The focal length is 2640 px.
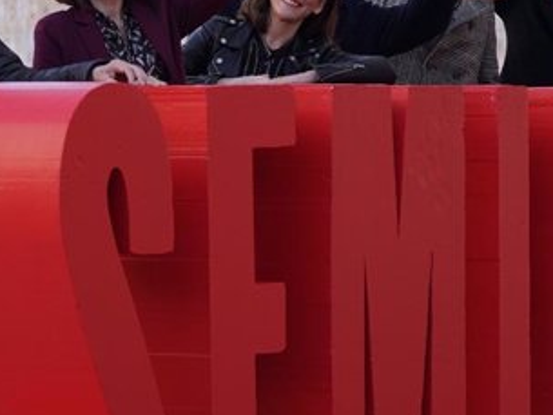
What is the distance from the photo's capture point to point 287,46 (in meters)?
7.56

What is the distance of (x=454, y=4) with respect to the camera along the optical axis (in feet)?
26.1

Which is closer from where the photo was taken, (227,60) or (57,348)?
(57,348)

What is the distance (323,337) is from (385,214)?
0.40 m

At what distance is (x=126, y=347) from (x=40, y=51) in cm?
130

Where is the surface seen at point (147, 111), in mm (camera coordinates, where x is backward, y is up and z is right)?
(-6273, 228, -305)

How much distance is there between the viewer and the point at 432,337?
23.4 ft

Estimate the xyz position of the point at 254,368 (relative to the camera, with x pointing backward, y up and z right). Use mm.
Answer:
(-6658, -406, -55)

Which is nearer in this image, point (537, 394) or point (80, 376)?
point (80, 376)

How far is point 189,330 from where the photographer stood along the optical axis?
21.3ft

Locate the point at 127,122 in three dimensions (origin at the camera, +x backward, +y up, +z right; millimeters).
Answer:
(-6219, 200, -350)

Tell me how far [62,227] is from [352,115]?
1094mm

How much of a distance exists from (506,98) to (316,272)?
89cm

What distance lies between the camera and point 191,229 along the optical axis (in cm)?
649

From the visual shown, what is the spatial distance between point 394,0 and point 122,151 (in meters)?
2.27

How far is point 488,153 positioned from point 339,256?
761 mm

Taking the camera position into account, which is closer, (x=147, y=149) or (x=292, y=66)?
(x=147, y=149)

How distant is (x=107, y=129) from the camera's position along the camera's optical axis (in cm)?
617

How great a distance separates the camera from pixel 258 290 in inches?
259

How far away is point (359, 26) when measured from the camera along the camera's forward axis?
7970mm

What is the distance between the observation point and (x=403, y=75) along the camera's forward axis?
8605mm
